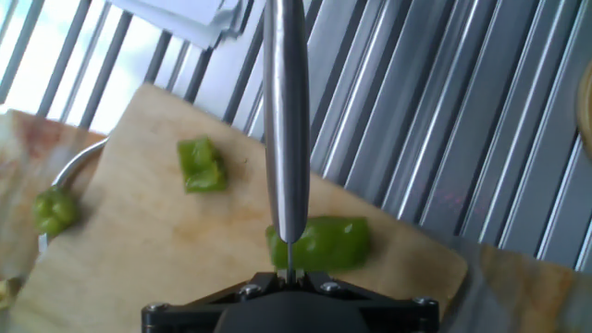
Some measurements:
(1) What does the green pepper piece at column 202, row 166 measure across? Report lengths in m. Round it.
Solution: 0.03
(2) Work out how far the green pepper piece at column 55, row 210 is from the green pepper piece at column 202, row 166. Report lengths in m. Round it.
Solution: 0.12
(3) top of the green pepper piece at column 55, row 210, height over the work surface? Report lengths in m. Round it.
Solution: 0.04
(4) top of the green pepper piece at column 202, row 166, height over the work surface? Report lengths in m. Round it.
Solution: 0.04
